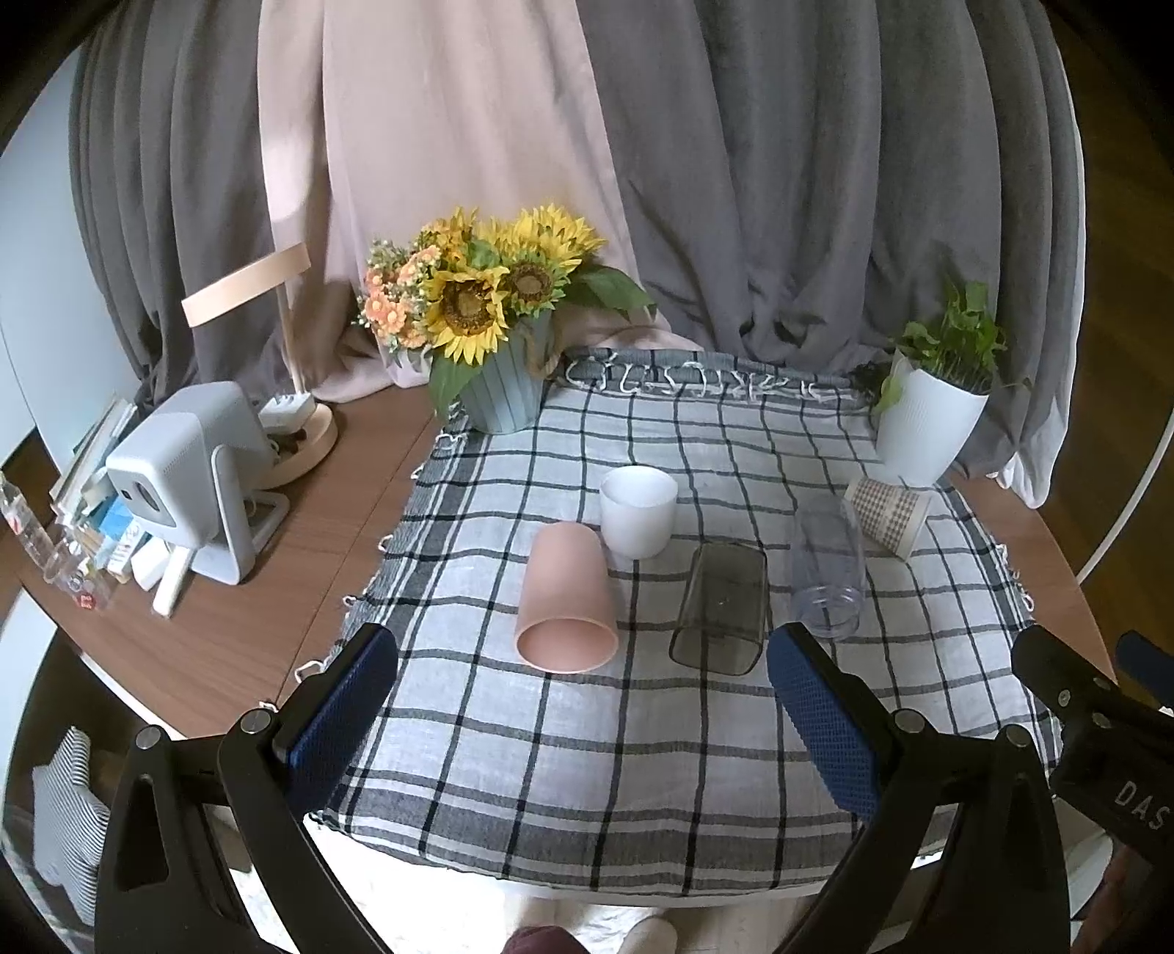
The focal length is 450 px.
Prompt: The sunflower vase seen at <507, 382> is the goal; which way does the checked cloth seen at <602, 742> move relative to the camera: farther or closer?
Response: Farther

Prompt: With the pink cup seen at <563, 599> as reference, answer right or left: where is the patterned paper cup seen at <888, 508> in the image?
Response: Right

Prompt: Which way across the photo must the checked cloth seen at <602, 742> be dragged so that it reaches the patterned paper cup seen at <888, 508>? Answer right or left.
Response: Right

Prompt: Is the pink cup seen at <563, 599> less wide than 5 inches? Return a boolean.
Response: True

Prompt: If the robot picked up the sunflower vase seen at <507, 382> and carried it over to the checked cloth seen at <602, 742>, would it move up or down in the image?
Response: Down

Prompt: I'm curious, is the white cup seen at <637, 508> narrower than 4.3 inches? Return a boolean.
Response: True

